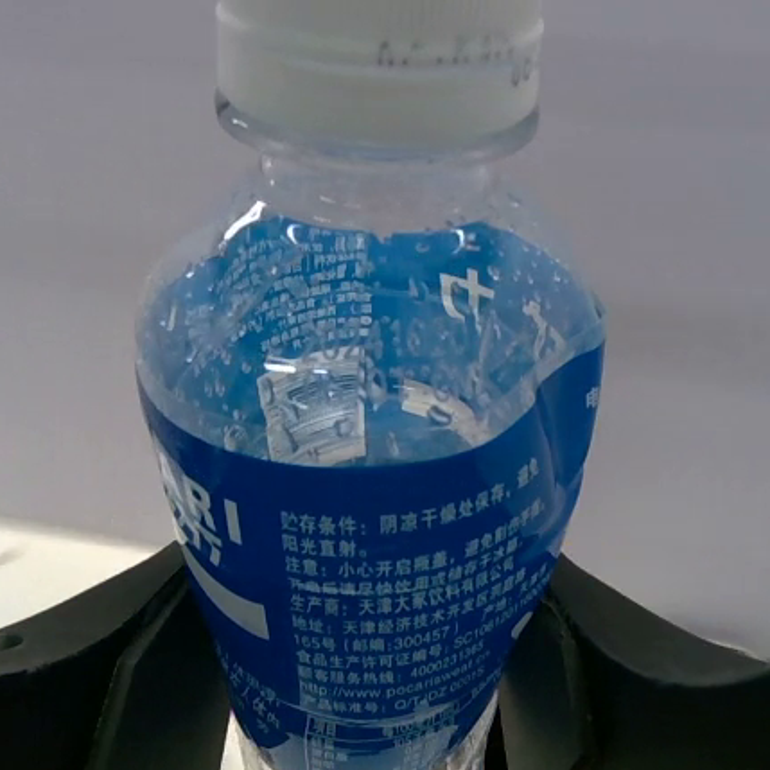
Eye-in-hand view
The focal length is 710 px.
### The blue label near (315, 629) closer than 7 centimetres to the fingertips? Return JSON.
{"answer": true}

